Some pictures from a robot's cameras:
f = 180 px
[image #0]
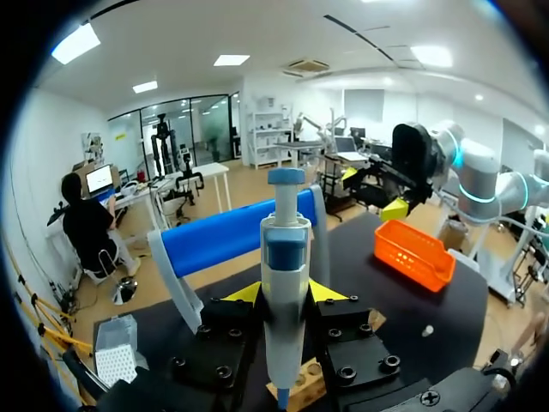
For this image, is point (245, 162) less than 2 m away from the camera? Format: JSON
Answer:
{"result": false}
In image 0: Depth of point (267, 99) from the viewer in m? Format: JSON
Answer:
{"result_m": 4.05}
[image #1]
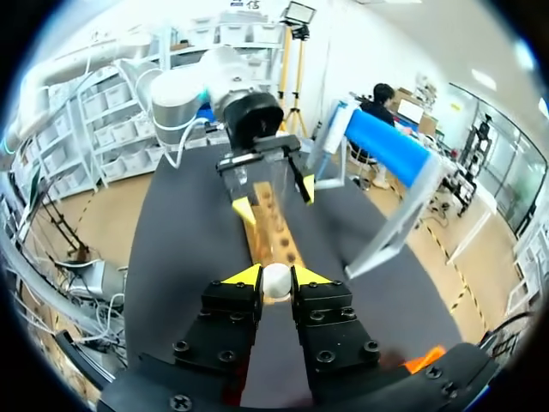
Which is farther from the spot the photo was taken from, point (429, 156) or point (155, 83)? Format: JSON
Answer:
{"result": "point (155, 83)"}
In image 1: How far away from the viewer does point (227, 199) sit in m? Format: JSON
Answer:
{"result_m": 0.48}
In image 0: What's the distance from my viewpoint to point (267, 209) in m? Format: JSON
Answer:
{"result_m": 0.28}
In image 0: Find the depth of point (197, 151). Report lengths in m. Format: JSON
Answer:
{"result_m": 4.90}
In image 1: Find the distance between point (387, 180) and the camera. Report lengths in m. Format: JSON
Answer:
{"result_m": 2.09}
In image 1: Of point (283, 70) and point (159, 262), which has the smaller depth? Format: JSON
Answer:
{"result": "point (159, 262)"}
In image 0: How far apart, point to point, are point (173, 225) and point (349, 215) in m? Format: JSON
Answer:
{"result_m": 2.39}
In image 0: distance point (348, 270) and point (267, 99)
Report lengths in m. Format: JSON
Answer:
{"result_m": 4.81}
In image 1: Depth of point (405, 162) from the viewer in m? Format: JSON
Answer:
{"result_m": 0.23}
